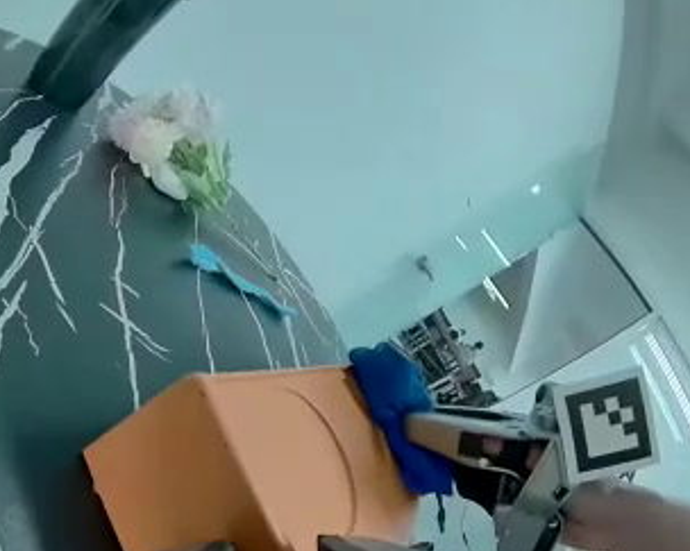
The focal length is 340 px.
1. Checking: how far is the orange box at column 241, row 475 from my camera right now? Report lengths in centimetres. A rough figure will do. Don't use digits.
Ten centimetres.
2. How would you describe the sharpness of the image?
Somewhat soft and blurry.
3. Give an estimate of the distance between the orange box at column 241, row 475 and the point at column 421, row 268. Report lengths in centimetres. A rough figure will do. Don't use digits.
Two hundred thirteen centimetres.
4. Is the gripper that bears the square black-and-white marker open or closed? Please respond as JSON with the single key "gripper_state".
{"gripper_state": "closed"}
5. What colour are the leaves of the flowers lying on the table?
The leaves of the flowers are green.
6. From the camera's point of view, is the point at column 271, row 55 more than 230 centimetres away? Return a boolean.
False
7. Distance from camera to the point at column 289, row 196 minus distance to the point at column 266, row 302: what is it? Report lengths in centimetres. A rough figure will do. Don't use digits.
Ninety-nine centimetres.
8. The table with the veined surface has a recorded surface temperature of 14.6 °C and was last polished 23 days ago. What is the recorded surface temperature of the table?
14.6 °C
